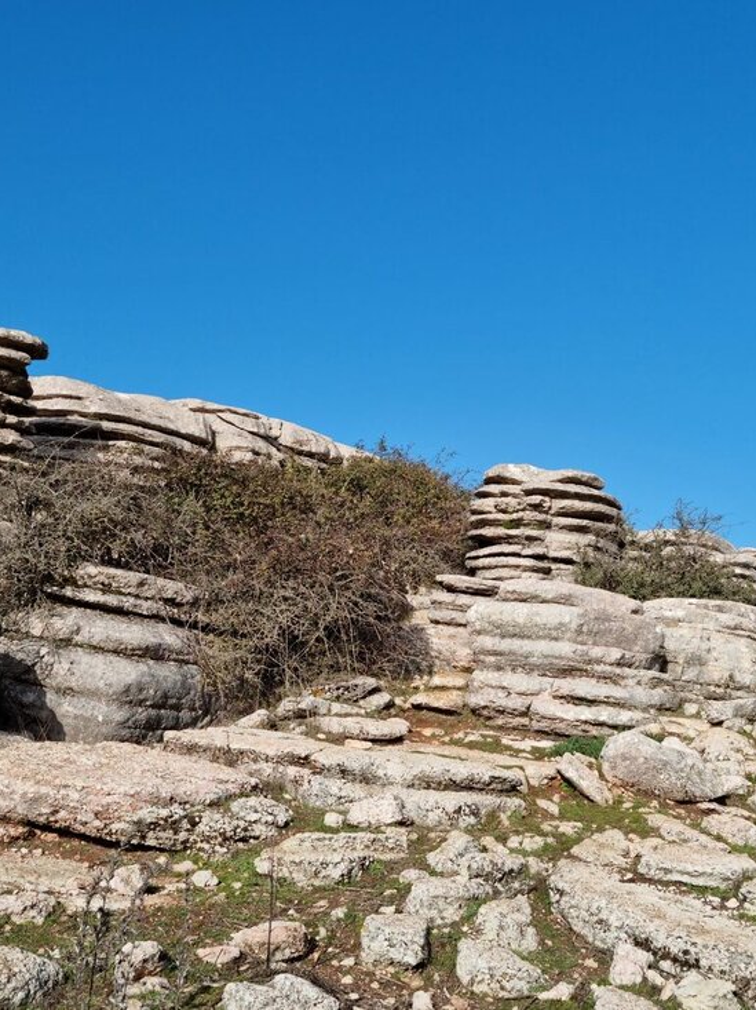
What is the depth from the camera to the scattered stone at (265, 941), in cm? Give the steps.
Opposite edges: (229, 945), (309, 933)
Actual size across the line of sight: about 38.5 cm
Apparent size = sqrt((309 - 229)^2 + (945 - 933)^2) = 81 px
Focal length: about 1010 px
Distance = focal length * actual size / apparent size = 1010 * 38.5 / 81 = 480.1 cm
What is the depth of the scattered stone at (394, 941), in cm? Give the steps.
Opposite edges: (359, 941), (429, 941)
Actual size across the line of sight: about 33.8 cm
Apparent size = 429 - 359 = 70 px
Distance = focal length * actual size / apparent size = 1010 * 33.8 / 70 = 487.7 cm
